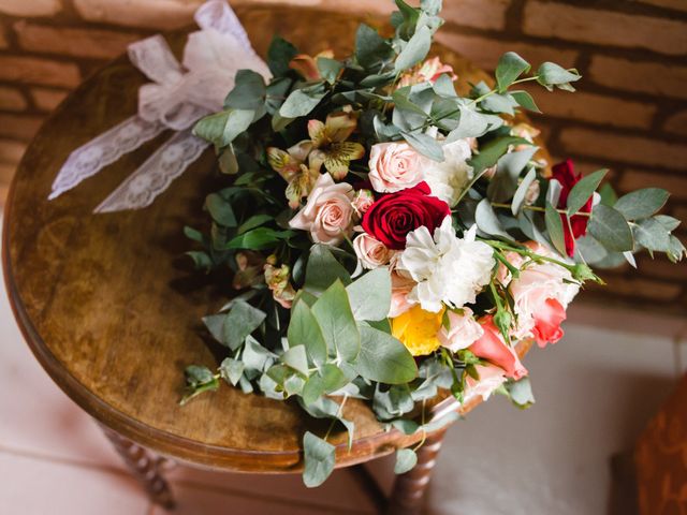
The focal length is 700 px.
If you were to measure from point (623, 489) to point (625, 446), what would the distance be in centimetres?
8

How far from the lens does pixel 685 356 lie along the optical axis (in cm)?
143

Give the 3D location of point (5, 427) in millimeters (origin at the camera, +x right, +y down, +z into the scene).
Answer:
(-642, 324, 1324)

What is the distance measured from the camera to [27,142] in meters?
1.32

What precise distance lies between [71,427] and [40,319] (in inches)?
25.4

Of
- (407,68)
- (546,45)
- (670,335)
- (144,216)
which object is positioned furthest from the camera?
(670,335)

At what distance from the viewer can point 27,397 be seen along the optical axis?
1349 millimetres

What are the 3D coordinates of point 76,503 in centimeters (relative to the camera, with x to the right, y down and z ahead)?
(-48, 45, 126)

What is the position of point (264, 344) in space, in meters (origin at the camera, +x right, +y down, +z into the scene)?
(-0.08, 0.09, 0.71)

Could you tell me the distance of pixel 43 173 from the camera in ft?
2.80

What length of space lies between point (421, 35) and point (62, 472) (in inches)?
42.4

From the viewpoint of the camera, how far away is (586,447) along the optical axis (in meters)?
1.33

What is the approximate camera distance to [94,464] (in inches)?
51.0

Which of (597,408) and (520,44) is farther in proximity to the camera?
(597,408)

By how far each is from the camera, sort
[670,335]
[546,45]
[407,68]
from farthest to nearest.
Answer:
[670,335], [546,45], [407,68]

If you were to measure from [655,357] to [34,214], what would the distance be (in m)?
1.20

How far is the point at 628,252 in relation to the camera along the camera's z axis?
643 millimetres

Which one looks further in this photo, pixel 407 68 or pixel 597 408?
pixel 597 408

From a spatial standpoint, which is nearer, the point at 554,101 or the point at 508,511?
the point at 554,101

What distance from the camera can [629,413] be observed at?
137cm

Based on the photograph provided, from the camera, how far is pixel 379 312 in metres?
0.57

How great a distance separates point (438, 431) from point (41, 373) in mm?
895

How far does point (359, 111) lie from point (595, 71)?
53 cm
